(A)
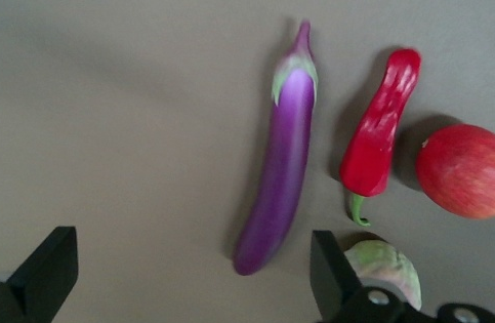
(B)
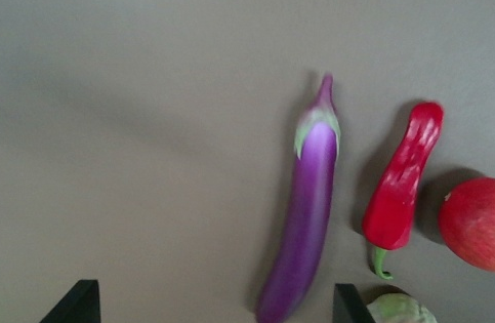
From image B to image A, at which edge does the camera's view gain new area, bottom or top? Bottom
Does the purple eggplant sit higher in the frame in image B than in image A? No
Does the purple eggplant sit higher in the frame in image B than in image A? No
